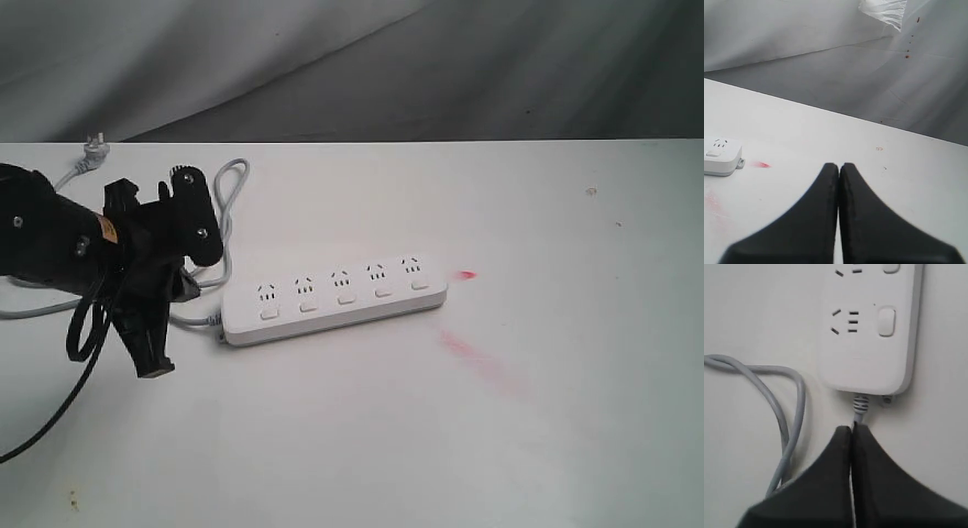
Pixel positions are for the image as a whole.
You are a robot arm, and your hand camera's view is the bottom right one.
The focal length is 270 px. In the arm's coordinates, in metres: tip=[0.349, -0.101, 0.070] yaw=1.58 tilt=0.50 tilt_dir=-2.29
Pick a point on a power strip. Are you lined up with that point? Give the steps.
Power strip: pixel (866, 346)
Where the gripper would land: (898, 421)
Error right in the image: about -0.016 m
Error up in the image: about 0.056 m
Image right, in the arm's axes = (cos(yaw), sin(yaw)) = (cos(1.58), sin(1.58)) = (-0.009, 1.000)
Image up, in the arm's axes = (-sin(yaw), cos(yaw)) = (-1.000, -0.009)
Move = error right * image right + error up * image up = -0.016 * (-0.009, 1.000) + 0.056 * (-1.000, -0.009) = (-0.056, -0.017) m
Target = tip + move = (0.349, -0.101) + (-0.056, -0.017) = (0.293, -0.118) m
Distance to move = sqrt((-0.056)^2 + (-0.017)^2) = 0.059 m
Lined up (within 0.02 m)? 0.059 >= 0.02, so no
